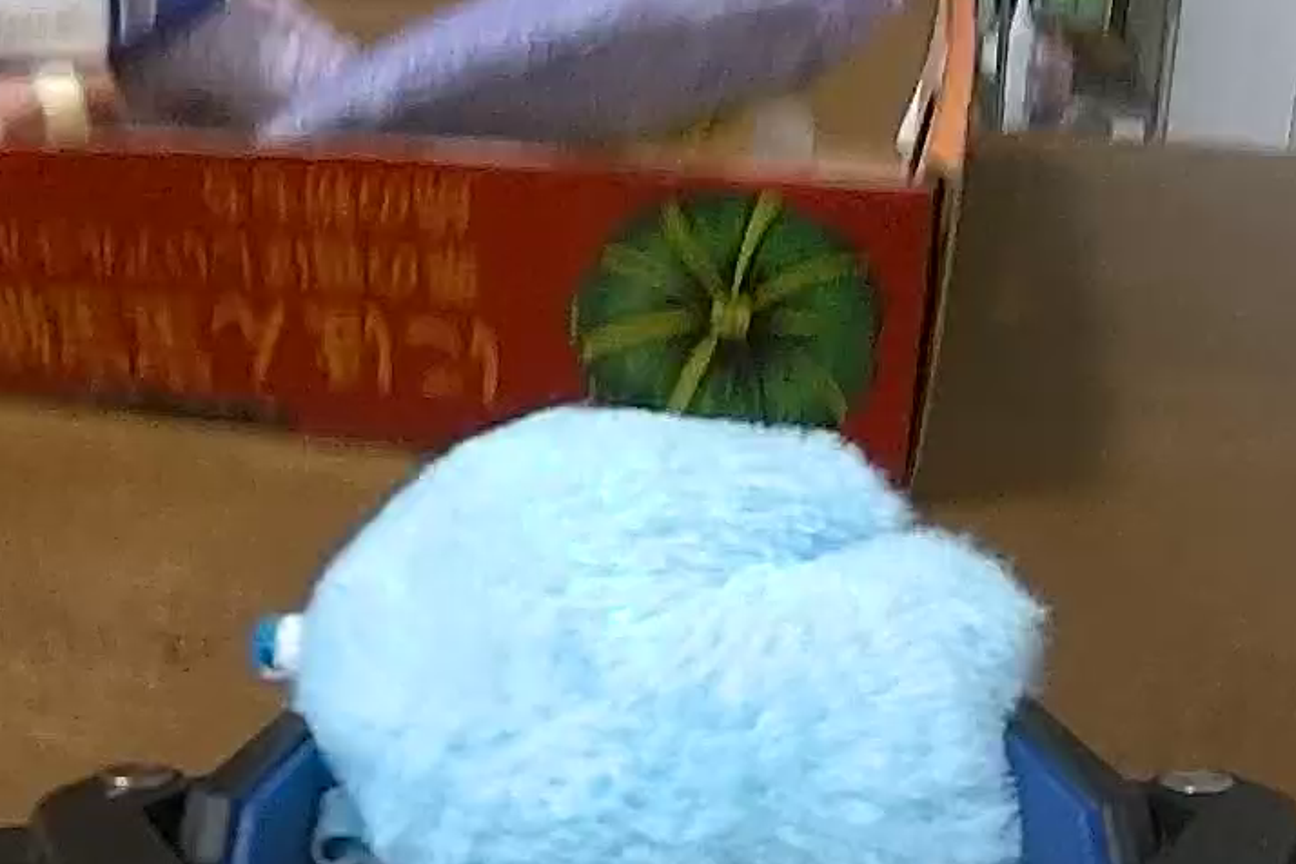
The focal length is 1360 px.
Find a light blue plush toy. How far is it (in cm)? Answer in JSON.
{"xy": [661, 703], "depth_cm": 11.7}
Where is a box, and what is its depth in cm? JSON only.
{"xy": [409, 293], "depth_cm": 26.8}
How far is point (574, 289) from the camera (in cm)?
25.9
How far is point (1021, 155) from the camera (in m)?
0.47
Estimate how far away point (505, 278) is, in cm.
26.2
